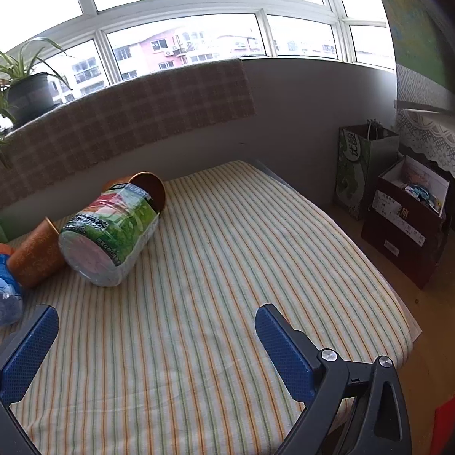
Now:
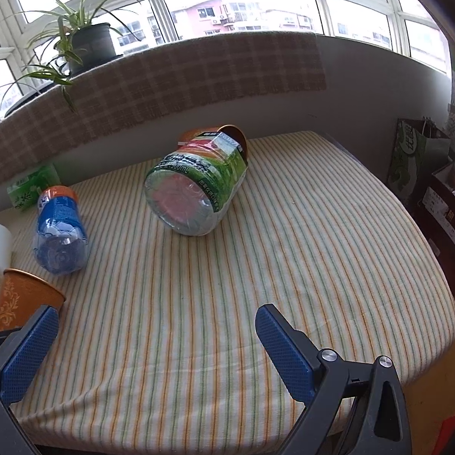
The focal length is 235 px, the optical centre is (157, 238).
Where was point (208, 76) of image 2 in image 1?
[132, 121]
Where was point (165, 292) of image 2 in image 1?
[82, 341]
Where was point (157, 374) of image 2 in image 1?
[77, 413]
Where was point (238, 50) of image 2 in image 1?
[160, 90]
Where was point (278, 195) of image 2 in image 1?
[194, 235]
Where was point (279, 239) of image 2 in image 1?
[189, 282]
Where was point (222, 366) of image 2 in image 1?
[130, 407]
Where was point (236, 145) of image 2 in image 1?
[143, 194]
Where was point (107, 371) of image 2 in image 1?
[39, 411]
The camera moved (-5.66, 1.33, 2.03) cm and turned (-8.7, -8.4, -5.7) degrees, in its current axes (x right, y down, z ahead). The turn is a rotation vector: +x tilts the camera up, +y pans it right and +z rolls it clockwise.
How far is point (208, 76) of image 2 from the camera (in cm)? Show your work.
Match in image 1: (132, 121)
Lens distortion: too large to triangulate
Estimated depth ≈ 33.0 cm
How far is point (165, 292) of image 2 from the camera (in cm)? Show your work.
Match in image 1: (82, 341)
Lens distortion: too large to triangulate
Estimated depth ≈ 21.0 cm
